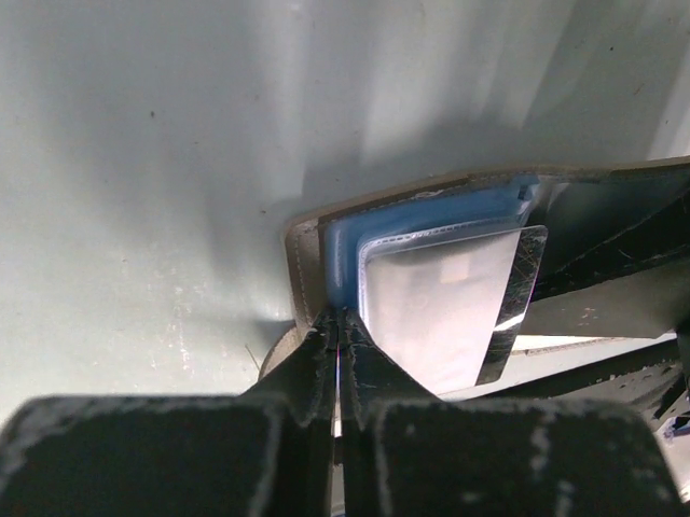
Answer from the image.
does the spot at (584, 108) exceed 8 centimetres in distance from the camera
Yes.
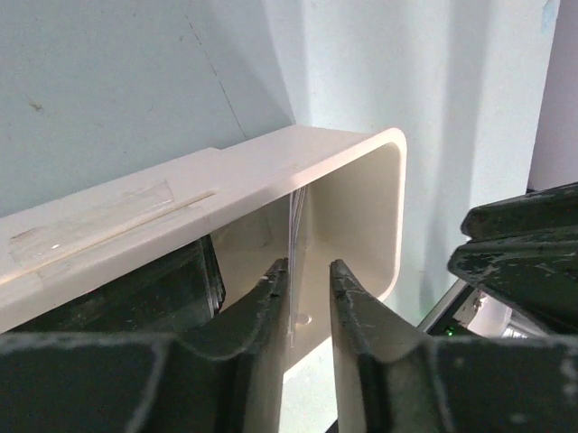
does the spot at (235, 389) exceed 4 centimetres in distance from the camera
Yes.
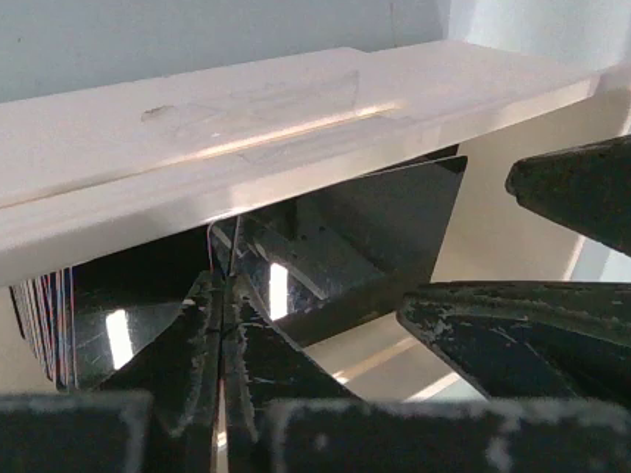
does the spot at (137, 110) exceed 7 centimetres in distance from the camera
Yes.
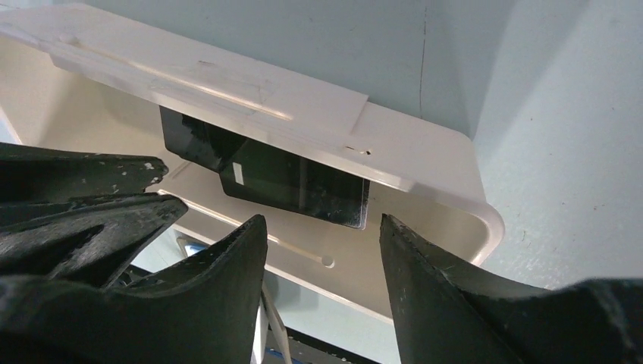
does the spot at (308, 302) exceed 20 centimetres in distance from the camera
Yes.
